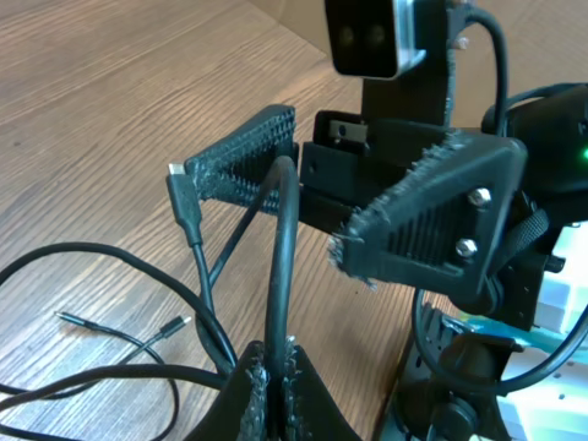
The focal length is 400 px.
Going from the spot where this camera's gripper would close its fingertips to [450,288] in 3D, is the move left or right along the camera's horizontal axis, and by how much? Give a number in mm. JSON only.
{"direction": "right", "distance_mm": 65}

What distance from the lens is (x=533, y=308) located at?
0.815ft

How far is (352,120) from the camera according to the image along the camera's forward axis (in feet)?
0.736

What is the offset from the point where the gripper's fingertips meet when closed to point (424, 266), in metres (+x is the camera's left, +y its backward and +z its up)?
(-0.052, -0.053, 0.017)

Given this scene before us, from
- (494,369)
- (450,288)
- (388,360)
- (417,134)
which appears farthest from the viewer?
(388,360)

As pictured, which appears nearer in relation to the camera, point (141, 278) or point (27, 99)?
point (141, 278)

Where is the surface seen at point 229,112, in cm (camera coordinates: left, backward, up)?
(10.5, -64.3, 17.6)

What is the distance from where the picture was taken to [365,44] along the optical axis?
0.182 meters

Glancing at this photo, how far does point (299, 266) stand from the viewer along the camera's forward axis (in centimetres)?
53.6

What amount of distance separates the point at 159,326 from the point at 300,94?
1.594ft

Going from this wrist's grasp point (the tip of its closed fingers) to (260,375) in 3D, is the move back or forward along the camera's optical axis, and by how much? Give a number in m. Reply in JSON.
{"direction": "back", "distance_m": 0.019}

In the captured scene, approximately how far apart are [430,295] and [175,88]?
1.660 ft

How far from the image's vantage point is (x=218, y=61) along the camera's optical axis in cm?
69.9

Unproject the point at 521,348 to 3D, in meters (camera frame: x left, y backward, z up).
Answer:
(-0.194, -0.345, -0.109)

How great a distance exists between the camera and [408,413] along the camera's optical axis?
16.50 inches

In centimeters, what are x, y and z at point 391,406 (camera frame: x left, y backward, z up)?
(-10.9, -44.9, -20.8)

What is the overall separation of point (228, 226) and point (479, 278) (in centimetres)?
40.6

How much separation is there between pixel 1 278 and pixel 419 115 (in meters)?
0.429

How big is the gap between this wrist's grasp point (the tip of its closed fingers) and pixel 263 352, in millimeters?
12

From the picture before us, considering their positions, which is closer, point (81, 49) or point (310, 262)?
point (310, 262)

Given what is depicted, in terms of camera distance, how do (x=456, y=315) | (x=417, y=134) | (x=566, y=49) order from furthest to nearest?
1. (x=566, y=49)
2. (x=456, y=315)
3. (x=417, y=134)

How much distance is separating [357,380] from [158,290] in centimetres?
25.8

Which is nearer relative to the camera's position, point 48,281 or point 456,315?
point 48,281

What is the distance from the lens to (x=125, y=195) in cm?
49.8

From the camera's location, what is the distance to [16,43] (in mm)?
560

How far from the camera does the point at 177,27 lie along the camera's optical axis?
70.9cm

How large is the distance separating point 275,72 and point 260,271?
41.0 centimetres
